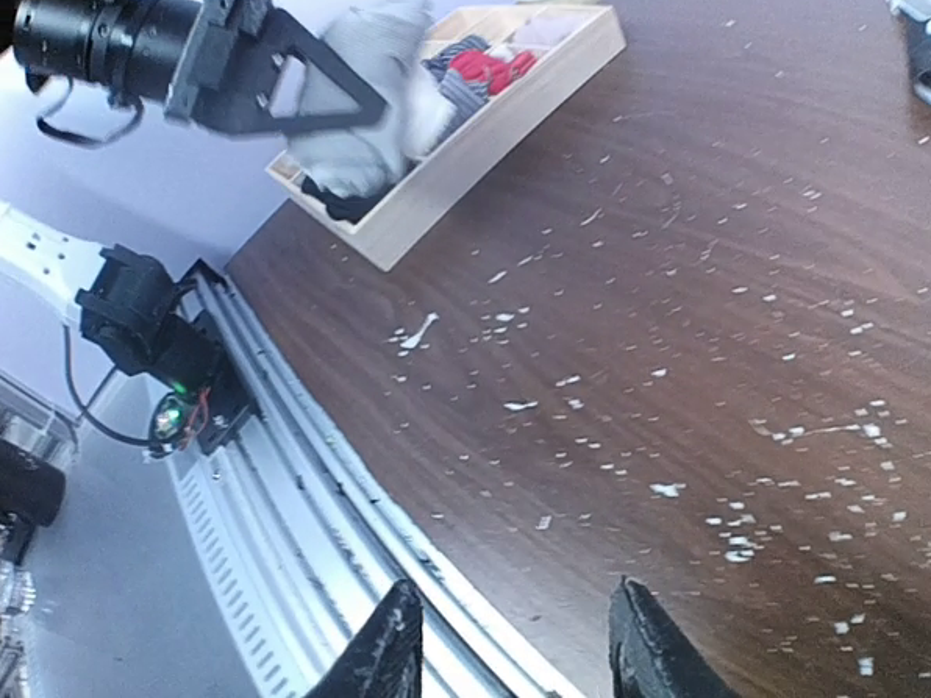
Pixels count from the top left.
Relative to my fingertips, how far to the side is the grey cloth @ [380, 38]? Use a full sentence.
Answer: The left/right displacement of the grey cloth @ [380, 38] relative to the tool tip is 0.067 m to the left.
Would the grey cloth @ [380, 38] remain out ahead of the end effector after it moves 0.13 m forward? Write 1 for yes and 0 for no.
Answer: 1
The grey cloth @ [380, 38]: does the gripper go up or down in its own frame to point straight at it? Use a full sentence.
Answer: In the tool frame, the vertical direction toward the grey cloth @ [380, 38] is up.
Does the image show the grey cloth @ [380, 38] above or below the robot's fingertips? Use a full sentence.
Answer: The grey cloth @ [380, 38] appears above the robot's fingertips in the image.
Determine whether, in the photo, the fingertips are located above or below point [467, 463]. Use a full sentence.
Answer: In the photo, the fingertips are below point [467, 463].
